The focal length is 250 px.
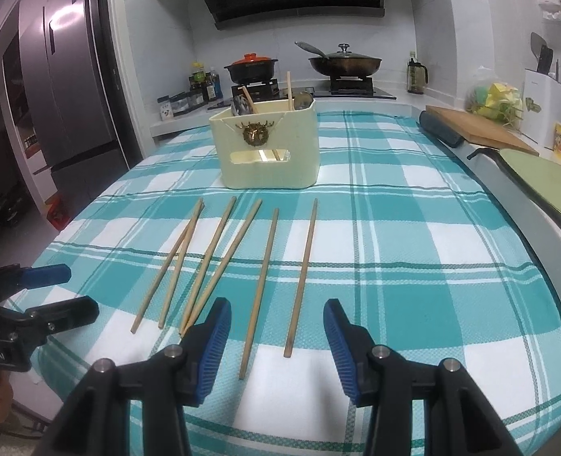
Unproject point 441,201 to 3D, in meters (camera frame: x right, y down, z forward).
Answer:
(0.242, -0.041, 0.315)

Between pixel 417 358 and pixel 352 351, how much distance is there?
12.4 cm

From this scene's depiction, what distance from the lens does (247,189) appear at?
0.41m

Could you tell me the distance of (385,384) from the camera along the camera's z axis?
5.9cm

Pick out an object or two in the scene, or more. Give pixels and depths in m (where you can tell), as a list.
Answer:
- holder (266, 148): 0.353 m
- green mat (555, 185)
- wooden cutting board (478, 128)
- fridge (66, 92)
- stove (351, 86): 0.898 m

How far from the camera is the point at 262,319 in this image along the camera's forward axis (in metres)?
0.21

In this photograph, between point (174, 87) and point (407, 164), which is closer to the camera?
point (407, 164)

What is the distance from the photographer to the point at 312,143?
1.183ft

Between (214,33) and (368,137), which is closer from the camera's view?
(368,137)

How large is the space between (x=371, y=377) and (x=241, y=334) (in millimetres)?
149

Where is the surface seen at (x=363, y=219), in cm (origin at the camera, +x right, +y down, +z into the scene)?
(10.7, -1.2, 30.5)

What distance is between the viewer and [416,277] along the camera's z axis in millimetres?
219

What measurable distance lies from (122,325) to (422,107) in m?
0.93

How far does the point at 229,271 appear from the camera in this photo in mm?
259

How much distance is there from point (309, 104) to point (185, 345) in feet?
1.36

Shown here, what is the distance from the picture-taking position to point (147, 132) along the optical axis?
88.8 cm

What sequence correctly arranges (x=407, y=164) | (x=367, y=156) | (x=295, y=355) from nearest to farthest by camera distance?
(x=295, y=355) → (x=407, y=164) → (x=367, y=156)

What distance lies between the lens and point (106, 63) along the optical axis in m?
0.64
